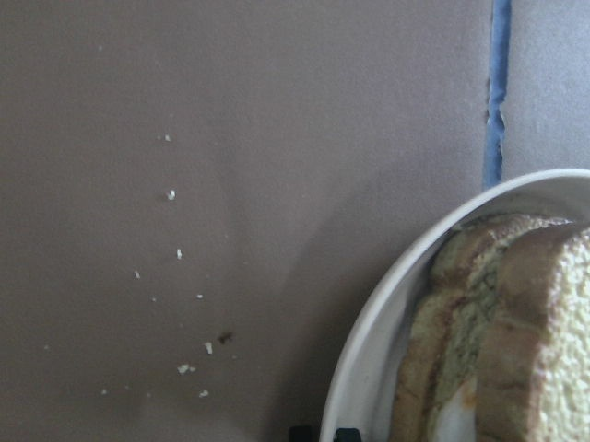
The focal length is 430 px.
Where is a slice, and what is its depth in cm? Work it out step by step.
Pixel: (452, 318)
Edges: (392, 421), (514, 215)
Span in the image = √((514 − 392)² + (421 − 215)²) = 239 px
Actual span ≈ 8.6 cm
Distance = focal length × actual span ÷ span in the image = 430 × 8.6 ÷ 239 = 15.5 cm
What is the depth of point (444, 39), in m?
0.169
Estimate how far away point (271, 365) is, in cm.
15.3
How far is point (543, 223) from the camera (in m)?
0.152
